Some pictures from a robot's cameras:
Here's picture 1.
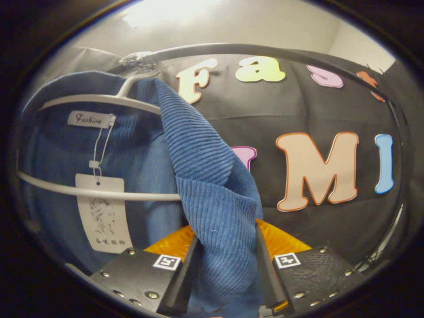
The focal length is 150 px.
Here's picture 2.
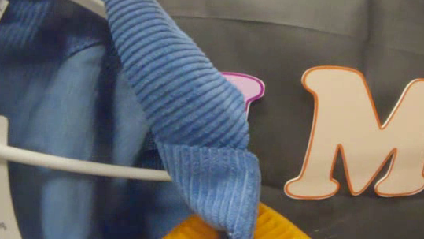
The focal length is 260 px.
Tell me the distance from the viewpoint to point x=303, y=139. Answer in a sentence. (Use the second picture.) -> The range from the camera to point x=303, y=139 is 17.9 inches.
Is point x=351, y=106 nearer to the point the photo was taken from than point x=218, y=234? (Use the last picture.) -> no
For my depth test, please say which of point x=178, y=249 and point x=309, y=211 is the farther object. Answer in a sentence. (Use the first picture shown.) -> Of point x=178, y=249 and point x=309, y=211, the more distant from the viewpoint is point x=309, y=211.
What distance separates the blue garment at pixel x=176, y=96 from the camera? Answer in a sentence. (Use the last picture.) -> In camera coordinates, the blue garment at pixel x=176, y=96 has a depth of 3.9 inches.
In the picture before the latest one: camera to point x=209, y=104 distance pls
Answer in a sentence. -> The z-distance from the camera to point x=209, y=104 is 23.0 inches.
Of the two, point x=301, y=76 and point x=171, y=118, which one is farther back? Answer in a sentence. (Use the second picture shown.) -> Measured from the camera, the farther of point x=301, y=76 and point x=171, y=118 is point x=301, y=76.
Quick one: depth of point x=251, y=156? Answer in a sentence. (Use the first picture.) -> The distance from the camera to point x=251, y=156 is 18.5 inches.
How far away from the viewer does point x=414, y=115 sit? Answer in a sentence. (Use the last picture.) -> The distance between the camera and point x=414, y=115 comes out to 15.5 inches.
